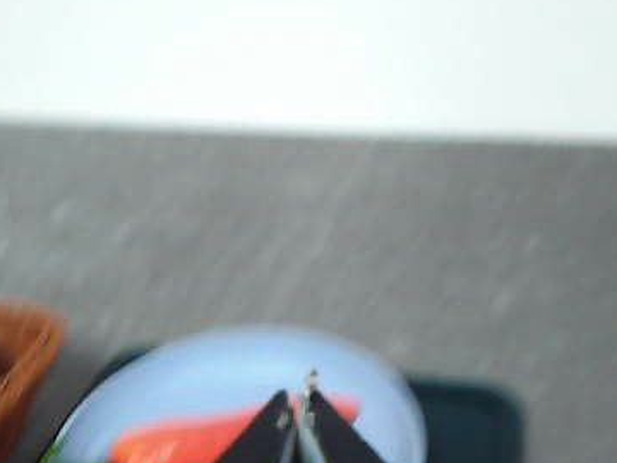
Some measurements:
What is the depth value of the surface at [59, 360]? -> 52 cm
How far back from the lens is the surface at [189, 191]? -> 73 cm
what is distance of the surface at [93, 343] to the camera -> 54 cm
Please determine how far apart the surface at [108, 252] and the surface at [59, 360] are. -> 14 cm
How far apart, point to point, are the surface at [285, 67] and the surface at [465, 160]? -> 20 cm
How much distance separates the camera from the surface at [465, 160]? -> 74 cm
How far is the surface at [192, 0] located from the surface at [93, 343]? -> 39 cm
